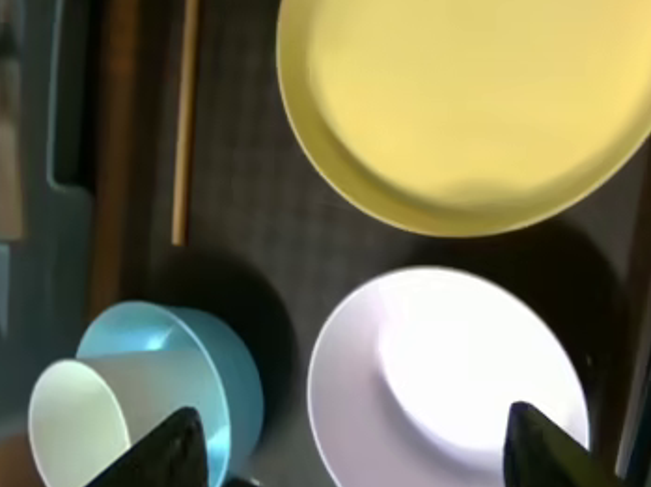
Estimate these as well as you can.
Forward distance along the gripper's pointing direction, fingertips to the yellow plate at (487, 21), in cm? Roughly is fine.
22 cm
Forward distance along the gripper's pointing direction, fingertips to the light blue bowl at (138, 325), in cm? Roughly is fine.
21 cm
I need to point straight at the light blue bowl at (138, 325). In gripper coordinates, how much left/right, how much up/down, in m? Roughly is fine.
0.12 m left and 0.11 m down
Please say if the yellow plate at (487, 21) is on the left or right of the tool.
Right
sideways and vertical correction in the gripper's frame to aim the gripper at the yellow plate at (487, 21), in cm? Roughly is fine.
6 cm right and 5 cm up
